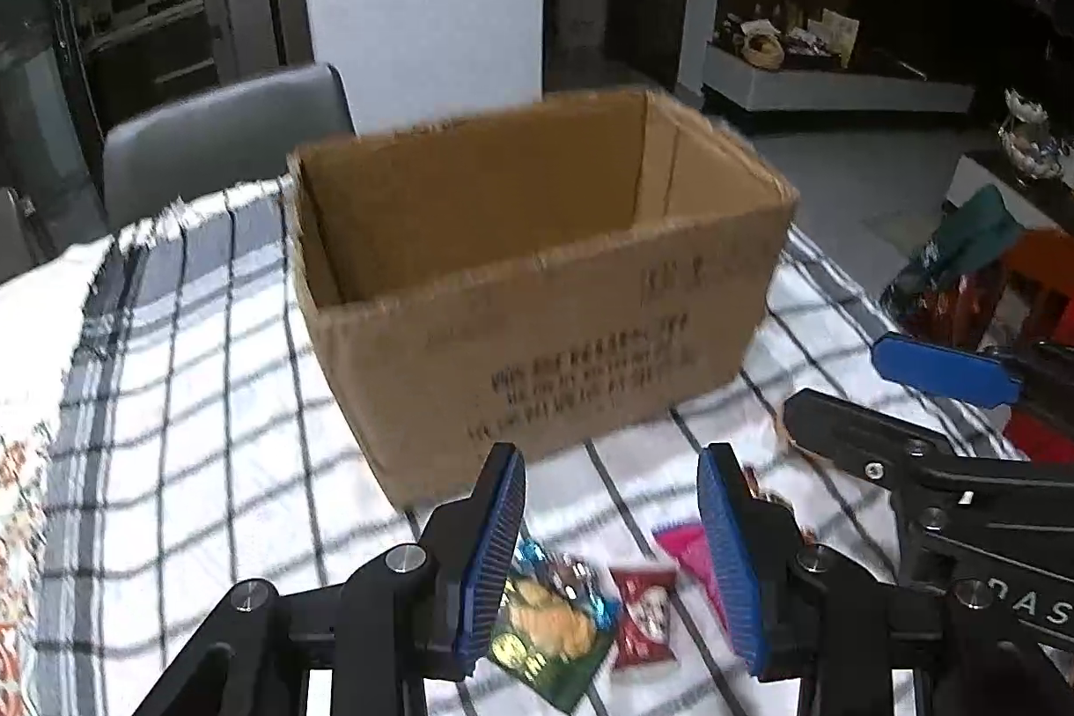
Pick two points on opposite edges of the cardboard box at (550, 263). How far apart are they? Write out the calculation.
Real size ≈ 19.9 cm
Edges: (519, 108), (585, 437)
Size in pixels = sqrt((585 - 519)^2 + (437 - 108)^2) = 336 px
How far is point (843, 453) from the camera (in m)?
0.137
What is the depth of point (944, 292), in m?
0.517
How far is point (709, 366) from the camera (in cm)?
32.2
